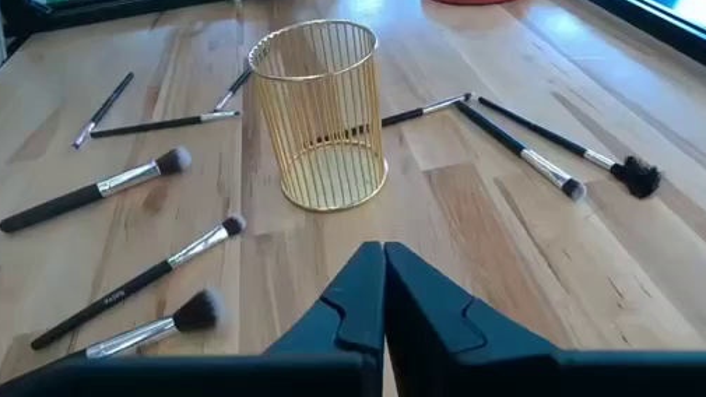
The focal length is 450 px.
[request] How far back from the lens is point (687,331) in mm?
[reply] roughly 225 millimeters
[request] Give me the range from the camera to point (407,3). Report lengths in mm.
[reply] roughly 592 millimeters
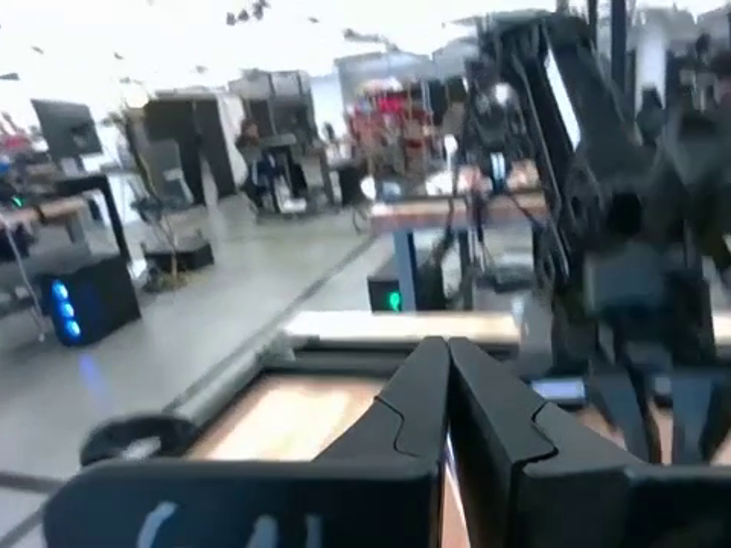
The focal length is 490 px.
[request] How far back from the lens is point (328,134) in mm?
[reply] roughly 5030 millimeters
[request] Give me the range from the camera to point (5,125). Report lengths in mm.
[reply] roughly 3878 millimeters
